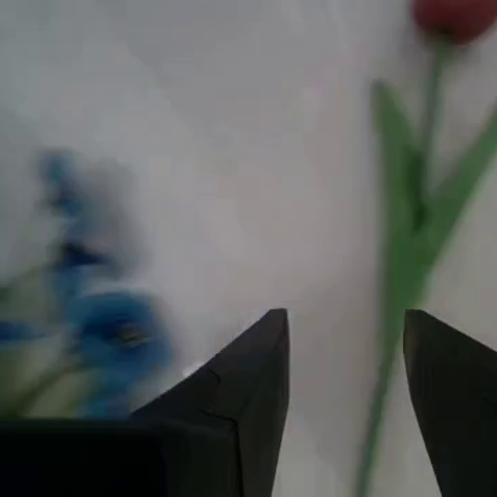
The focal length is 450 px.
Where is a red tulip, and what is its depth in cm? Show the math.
Pixel: (459, 21)
Edges: (416, 22), (493, 22)
Apparent size = 493 − 416 = 77 px
True size ≈ 2.9 cm
Depth = focal length × true size ÷ apparent size = 450 × 2.9 ÷ 77 = 16.9 cm
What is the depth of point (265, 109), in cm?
17.8
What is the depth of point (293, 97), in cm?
17.8
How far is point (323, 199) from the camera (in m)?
0.17
